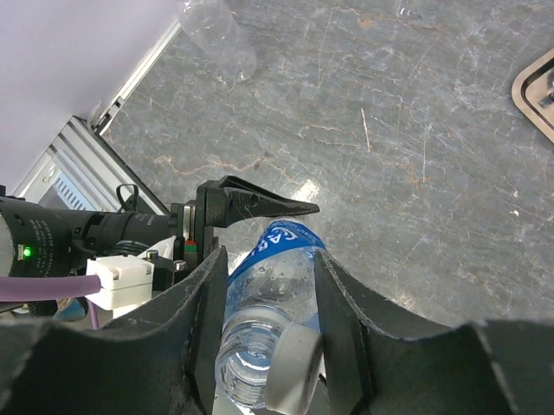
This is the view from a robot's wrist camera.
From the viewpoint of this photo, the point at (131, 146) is 0.62 m away.
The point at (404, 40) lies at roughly 0.50 m from the camera.
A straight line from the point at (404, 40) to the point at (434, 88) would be 0.09 m long.
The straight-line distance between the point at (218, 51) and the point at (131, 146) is 0.25 m.
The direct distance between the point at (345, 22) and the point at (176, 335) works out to 0.58 m.
